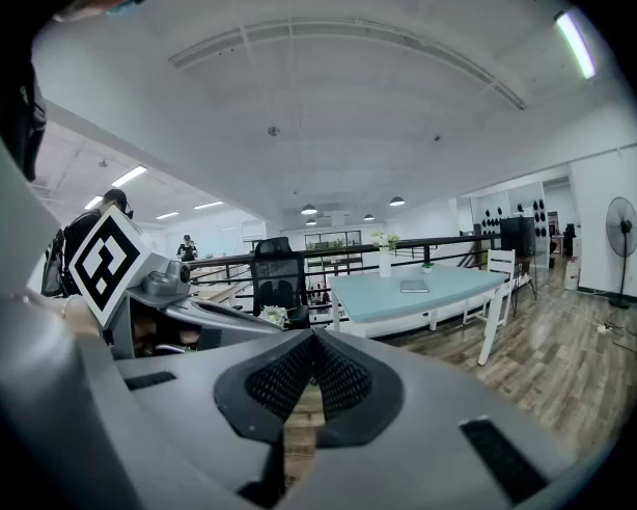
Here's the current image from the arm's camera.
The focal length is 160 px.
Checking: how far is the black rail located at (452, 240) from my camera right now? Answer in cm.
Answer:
154.2 cm
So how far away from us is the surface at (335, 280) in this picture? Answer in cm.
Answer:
122.8 cm
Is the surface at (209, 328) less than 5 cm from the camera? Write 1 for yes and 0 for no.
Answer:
0
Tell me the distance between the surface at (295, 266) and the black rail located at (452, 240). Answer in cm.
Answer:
184.9 cm
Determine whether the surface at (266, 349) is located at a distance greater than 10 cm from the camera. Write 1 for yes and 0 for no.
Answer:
0
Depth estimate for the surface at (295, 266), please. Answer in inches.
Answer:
51.3 in
